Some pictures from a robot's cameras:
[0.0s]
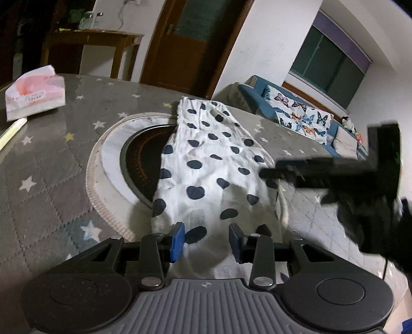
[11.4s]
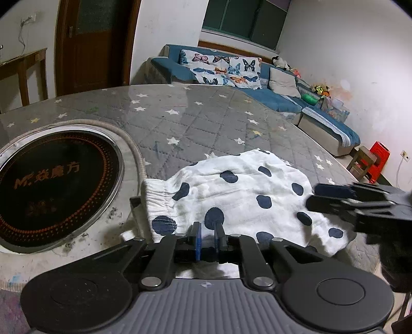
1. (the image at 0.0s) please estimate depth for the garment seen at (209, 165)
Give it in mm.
About 270 millimetres.
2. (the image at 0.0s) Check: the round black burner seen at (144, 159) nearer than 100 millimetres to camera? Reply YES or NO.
NO.
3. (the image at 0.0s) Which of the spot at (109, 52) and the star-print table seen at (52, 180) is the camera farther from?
The spot at (109, 52).
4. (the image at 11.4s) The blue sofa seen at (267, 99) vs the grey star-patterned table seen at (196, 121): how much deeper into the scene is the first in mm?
About 1599 millimetres.
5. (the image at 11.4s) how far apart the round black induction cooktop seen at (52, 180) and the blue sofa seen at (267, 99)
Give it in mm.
About 2189 millimetres.
